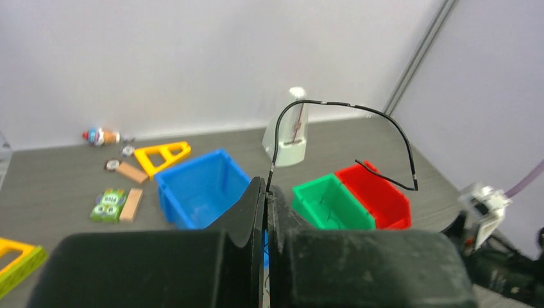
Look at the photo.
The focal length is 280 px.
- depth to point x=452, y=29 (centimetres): 81
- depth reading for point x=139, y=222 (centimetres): 56
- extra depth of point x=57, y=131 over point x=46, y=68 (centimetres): 9
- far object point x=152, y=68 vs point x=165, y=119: point x=165, y=119
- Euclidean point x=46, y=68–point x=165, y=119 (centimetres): 26
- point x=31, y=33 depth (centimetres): 51
